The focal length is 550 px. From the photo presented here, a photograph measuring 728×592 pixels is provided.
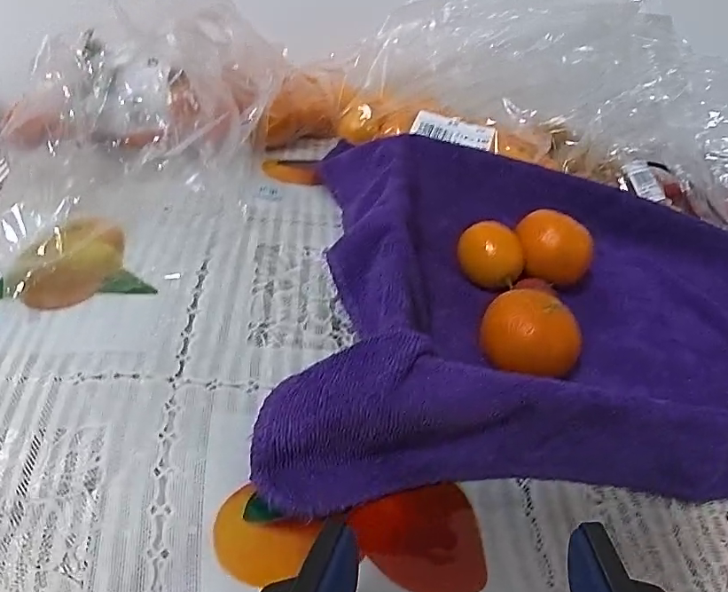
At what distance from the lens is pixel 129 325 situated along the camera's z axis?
21.1 cm

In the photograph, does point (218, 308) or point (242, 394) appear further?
point (218, 308)

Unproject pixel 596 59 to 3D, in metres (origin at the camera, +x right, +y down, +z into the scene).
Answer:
(0.184, -0.210, 0.405)

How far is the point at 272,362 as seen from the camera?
207 mm

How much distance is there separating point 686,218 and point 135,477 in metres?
0.37

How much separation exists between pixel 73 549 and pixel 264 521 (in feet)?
0.20

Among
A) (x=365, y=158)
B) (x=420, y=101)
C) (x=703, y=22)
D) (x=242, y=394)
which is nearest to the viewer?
(x=242, y=394)

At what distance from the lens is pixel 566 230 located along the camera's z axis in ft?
0.86

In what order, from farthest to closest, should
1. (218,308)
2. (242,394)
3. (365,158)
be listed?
(365,158) → (218,308) → (242,394)

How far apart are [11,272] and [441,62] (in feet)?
1.06

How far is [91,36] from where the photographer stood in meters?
0.28

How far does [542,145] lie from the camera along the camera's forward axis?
1.275ft

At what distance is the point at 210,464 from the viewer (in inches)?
6.47

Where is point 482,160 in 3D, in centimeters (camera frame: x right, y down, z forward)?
(7.1, -8.6, 32.9)

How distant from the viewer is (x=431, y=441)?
0.547 ft

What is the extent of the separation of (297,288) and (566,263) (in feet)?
0.43

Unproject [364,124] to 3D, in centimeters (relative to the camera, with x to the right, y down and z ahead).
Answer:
(-0.3, -12.3, 37.9)

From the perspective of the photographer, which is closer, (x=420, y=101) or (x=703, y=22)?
(x=420, y=101)

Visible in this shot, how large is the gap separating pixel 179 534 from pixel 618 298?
0.25 m

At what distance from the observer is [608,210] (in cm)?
33.9

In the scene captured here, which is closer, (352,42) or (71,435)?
(71,435)

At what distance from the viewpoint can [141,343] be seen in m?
0.20

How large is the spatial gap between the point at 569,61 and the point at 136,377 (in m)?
0.40
